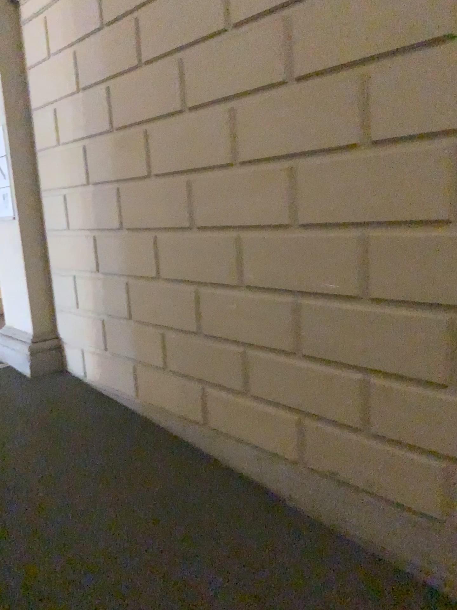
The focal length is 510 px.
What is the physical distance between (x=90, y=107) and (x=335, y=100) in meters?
1.83

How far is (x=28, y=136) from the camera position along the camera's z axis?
3.69 meters

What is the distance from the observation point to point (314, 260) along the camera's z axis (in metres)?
2.09

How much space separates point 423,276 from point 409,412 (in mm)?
516

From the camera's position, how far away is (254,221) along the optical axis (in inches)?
90.4

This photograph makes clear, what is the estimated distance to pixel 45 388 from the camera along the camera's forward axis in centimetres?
363

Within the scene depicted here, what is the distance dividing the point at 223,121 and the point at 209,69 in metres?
0.26

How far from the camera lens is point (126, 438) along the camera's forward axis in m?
2.93

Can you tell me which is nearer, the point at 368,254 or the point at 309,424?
the point at 368,254

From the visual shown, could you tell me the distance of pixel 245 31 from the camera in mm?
2150

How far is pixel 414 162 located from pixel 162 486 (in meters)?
1.85

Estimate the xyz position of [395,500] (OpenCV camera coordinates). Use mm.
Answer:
(660, 795, 1989)

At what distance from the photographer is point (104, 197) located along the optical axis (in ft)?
10.5

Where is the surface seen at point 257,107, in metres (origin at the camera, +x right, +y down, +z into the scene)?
(0.13, -0.82, 2.18)

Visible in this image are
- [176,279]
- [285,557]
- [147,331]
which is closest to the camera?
[285,557]

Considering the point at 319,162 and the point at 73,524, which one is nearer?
the point at 319,162

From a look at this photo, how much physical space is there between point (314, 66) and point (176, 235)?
114 centimetres

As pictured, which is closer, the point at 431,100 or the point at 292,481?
the point at 431,100

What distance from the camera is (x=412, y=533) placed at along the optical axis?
1956 mm

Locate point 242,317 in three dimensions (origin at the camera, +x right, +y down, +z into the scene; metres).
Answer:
(0.07, 0.09, 2.46)

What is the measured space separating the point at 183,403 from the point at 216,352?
1.56ft

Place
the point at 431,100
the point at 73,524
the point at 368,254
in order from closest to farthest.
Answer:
1. the point at 431,100
2. the point at 368,254
3. the point at 73,524

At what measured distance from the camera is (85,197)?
11.0 ft
